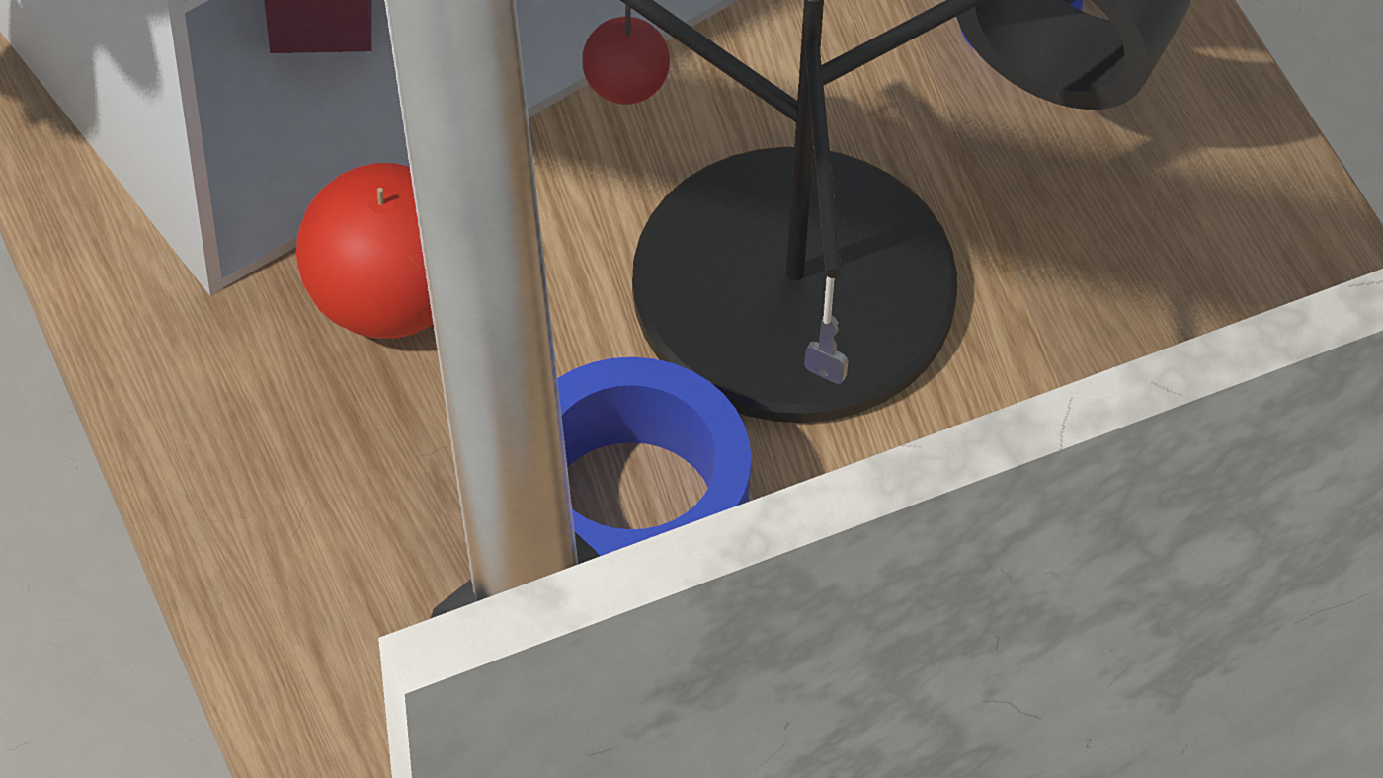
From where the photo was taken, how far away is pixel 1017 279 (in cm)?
189.4

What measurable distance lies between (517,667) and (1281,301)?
0.82m

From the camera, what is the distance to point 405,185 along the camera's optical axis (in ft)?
6.00

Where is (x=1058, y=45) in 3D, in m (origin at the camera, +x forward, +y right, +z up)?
(1.889, 0.173, 0.162)

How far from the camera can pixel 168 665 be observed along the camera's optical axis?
9.302 ft

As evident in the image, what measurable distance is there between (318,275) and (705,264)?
0.608ft

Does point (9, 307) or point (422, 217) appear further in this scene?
point (9, 307)

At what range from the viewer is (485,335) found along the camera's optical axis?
1.48m

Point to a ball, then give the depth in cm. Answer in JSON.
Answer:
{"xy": [625, 60], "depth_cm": 178.8}

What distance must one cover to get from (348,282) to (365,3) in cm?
17.3

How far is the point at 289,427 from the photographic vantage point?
184.1 cm

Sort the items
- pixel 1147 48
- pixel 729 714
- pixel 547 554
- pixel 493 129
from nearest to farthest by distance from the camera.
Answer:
1. pixel 729 714
2. pixel 493 129
3. pixel 547 554
4. pixel 1147 48

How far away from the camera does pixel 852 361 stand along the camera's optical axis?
6.067 feet

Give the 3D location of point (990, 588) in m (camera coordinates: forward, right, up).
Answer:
(1.239, 0.093, -0.062)

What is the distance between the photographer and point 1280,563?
1.31m

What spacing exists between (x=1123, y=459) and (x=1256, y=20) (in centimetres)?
201.8

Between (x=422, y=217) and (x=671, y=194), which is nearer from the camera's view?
(x=422, y=217)

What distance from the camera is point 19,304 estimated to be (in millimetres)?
3004
